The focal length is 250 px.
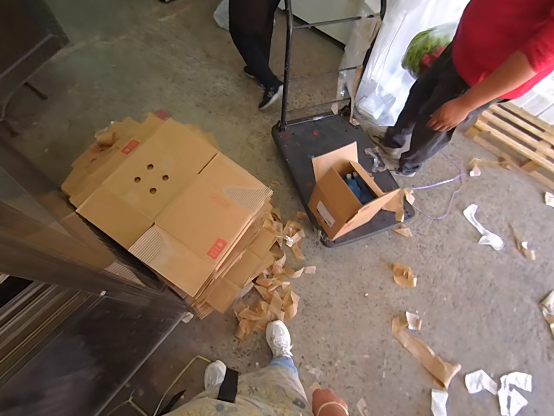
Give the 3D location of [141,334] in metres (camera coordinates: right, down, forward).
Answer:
(-0.420, 0.391, 0.768)

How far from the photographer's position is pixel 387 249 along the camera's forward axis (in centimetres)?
147.2

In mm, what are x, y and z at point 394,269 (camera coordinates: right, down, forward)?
(668, 350, 1410)

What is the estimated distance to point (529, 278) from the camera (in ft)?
4.79

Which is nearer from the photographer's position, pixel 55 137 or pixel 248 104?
pixel 55 137

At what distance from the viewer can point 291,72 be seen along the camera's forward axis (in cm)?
199.3

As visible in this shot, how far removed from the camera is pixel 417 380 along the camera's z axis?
46.60 inches

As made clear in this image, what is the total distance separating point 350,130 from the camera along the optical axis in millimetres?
1617

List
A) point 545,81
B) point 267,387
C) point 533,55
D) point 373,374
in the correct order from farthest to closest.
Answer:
point 545,81, point 373,374, point 533,55, point 267,387

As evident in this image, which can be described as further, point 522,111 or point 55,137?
point 522,111

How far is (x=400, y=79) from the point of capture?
1730 mm

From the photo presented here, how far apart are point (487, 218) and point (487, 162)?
0.47m

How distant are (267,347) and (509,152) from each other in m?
2.13

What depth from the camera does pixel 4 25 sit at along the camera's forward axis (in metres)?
0.56

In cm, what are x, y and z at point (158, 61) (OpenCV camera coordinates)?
(-89.5, -110.5, 188.3)

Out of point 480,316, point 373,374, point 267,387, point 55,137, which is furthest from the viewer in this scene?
point 55,137

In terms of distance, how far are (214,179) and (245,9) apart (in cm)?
110.2

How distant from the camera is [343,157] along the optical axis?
3.766 feet

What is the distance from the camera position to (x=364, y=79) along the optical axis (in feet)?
5.75

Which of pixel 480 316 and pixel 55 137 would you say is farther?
pixel 55 137

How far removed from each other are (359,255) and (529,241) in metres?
1.11

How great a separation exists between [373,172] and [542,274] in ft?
3.83

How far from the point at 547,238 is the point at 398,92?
4.395ft
